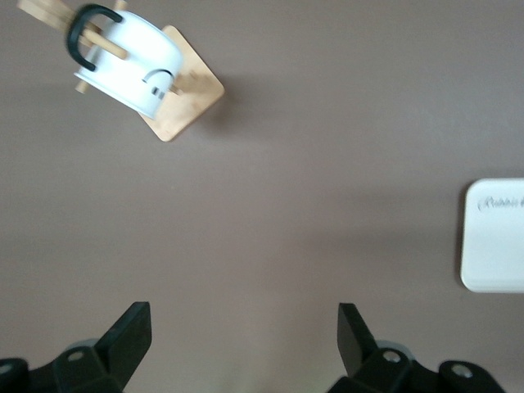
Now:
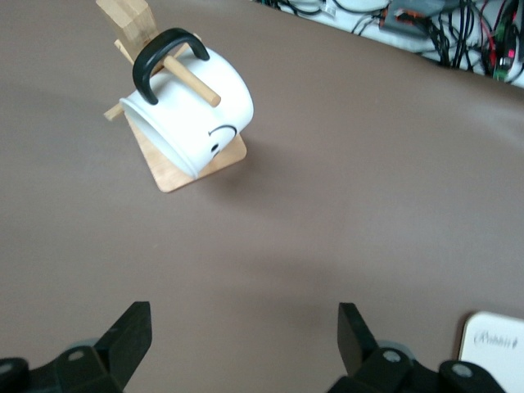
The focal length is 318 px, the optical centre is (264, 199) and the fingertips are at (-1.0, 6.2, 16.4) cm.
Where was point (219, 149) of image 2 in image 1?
[162, 91]
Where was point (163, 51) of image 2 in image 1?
[79, 27]
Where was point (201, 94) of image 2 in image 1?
[112, 52]
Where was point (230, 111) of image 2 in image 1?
[154, 58]
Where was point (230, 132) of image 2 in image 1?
[164, 75]
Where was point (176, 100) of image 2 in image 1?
[109, 62]
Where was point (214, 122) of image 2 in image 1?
[143, 71]
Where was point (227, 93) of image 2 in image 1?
[145, 44]
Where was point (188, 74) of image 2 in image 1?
[102, 39]
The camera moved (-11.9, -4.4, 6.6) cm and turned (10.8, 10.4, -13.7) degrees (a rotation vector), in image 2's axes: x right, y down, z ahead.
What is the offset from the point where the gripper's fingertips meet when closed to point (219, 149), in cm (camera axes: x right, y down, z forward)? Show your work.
In image 1: (162, 91)
Lens distortion: small
Without the rotation = (162, 91) rotated by (-10.8, -10.4, 13.7) degrees = (124, 121)
Shift in x = 124 - 219 = -95 px
Pixels from centre = 124 - 264 = -140 px
Depth = (focal length · move right - pixels from centre · move ahead) / shift = (318 · (-11.9) - (-140) · 6.6) / (-95) = (-3784.2 - (-924)) / (-95) = -2860.2 / (-95) = 30.1 cm
Right of the camera = (x - centre x) · depth / focal length = (219 - 264) · 30.1 / 318 = -4.3 cm
Down from the camera = (y - centre y) · depth / focal length = (149 - 199) · 30.1 / 318 = -4.7 cm
Offset = (right, down, depth) - fingertips = (-4.3, -4.7, 30.1) - (-1.0, 6.2, 16.4) = (-3.3, -10.9, 13.7) cm
If I closed now, would that point be between the fingertips? no
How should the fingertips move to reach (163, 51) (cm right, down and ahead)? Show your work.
In image 1: (79, 27)
Lens distortion: small
Without the rotation = (79, 27) rotated by (-10.8, -10.4, 13.7) degrees = (58, 38)
Shift in x = 58 - 163 = -105 px
Pixels from centre = 58 - 264 = -206 px
Depth = (focal length · move right - pixels from centre · move ahead) / shift = (318 · (-11.9) - (-206) · 6.6) / (-105) = (-3784.2 - (-1359.6)) / (-105) = -2424.6 / (-105) = 23.1 cm
Right of the camera ≈ -7.4 cm
Down from the camera ≈ -10.9 cm
Offset = (right, down, depth) - fingertips = (-7.4, -10.9, 23.1) - (-1.0, 6.2, 16.4) = (-6.4, -17.1, 6.7) cm
If I closed now, would that point be between the fingertips? no
